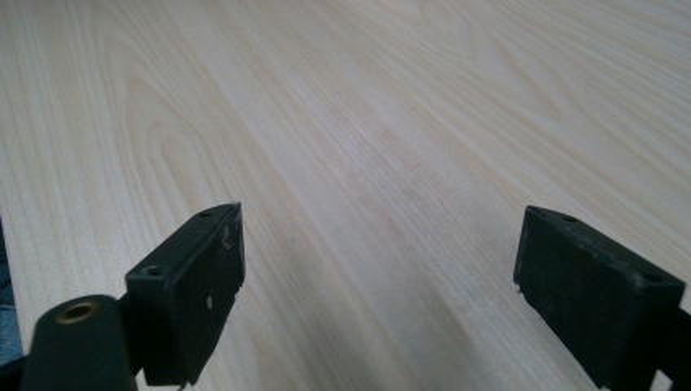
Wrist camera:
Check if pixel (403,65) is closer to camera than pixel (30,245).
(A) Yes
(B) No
(B)
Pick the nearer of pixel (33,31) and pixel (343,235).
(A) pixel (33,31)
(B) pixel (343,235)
(B)
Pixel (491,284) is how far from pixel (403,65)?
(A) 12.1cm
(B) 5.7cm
(A)
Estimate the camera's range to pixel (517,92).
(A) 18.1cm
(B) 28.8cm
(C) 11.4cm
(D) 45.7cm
(A)
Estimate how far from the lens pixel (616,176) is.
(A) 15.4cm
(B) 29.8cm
(A)
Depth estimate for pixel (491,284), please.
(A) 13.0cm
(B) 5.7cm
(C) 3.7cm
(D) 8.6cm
(A)
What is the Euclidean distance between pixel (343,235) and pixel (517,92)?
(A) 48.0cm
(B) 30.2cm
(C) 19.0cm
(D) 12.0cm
(D)
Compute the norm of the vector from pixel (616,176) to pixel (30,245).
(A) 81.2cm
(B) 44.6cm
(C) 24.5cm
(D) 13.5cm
(C)
